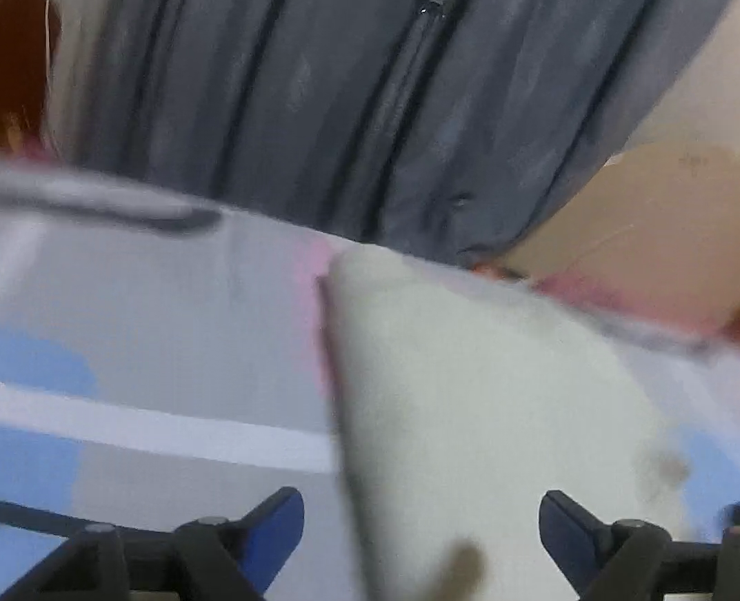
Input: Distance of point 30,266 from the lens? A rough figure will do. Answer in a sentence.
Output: I'd say 25 cm.
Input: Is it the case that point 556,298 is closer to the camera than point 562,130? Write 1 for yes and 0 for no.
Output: 0
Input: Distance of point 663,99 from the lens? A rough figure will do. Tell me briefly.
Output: Somewhere near 118 cm.
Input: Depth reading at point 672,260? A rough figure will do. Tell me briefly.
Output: 145 cm from the camera.
